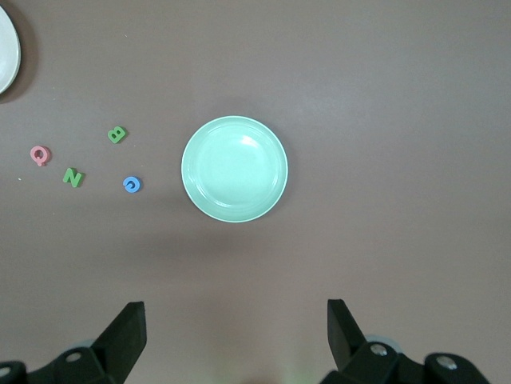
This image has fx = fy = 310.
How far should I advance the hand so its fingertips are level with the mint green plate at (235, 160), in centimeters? 44.2 centimeters
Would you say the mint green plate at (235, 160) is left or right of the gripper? left
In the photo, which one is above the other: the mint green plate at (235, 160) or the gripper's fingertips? the mint green plate at (235, 160)
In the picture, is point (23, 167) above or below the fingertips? above
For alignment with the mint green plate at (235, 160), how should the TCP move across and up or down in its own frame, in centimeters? left by 2.8 centimeters, then up by 7.2 centimeters
